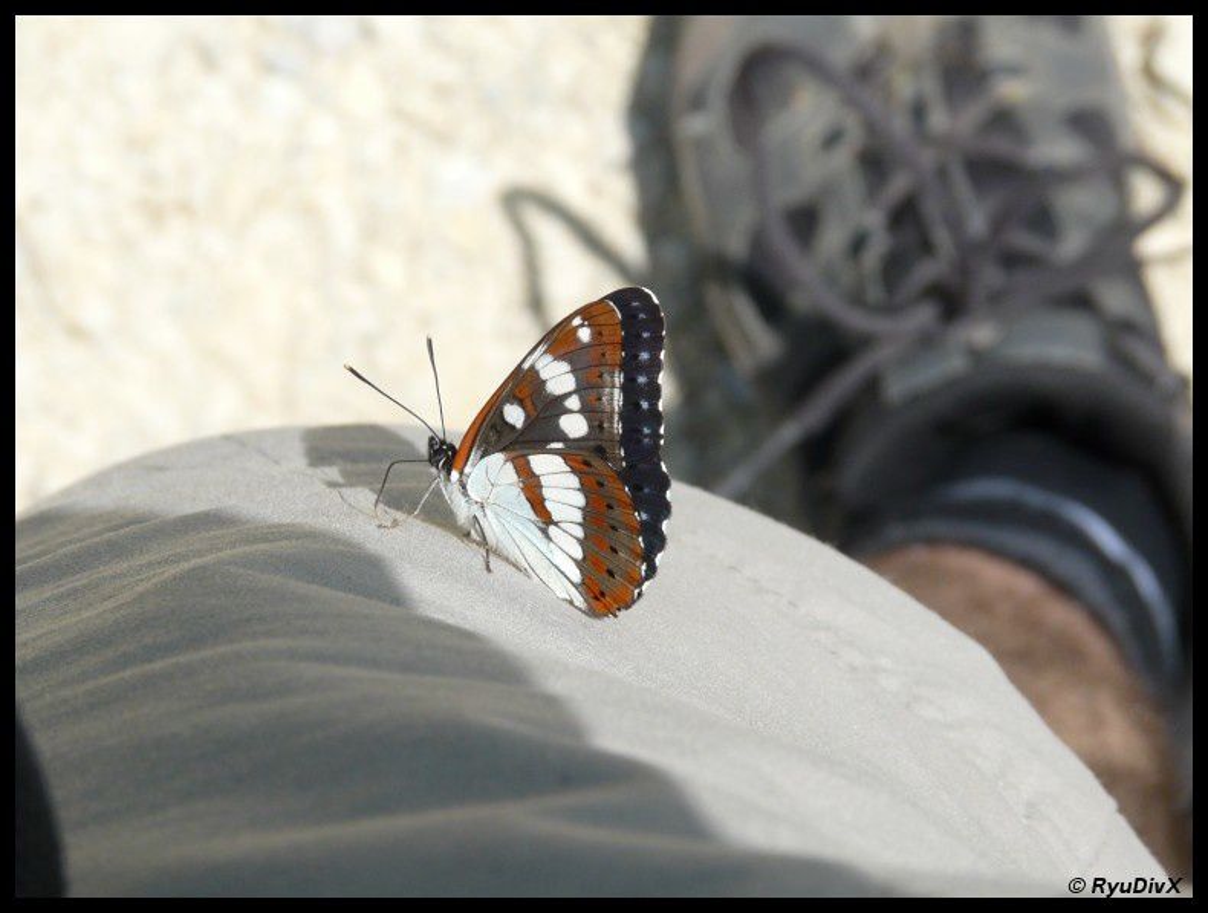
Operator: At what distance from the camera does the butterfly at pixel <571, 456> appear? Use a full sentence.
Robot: The camera is separated from the butterfly at pixel <571, 456> by 20.6 cm.
